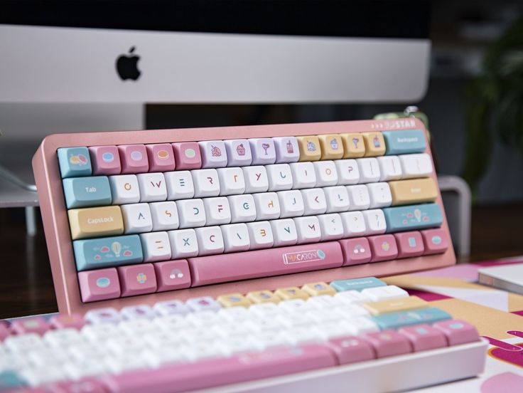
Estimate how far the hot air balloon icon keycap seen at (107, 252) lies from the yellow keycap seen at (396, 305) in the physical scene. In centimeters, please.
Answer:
Approximately 19.5 cm.
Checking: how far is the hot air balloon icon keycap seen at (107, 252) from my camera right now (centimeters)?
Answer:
Approximately 65.3 cm.
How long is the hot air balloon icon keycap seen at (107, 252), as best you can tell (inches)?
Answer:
Approximately 1.8 in.
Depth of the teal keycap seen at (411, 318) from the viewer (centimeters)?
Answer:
Approximately 62.1 cm.
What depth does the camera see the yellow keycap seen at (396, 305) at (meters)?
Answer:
Approximately 0.635 m.
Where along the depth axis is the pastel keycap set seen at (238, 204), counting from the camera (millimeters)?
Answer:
Approximately 700 mm.
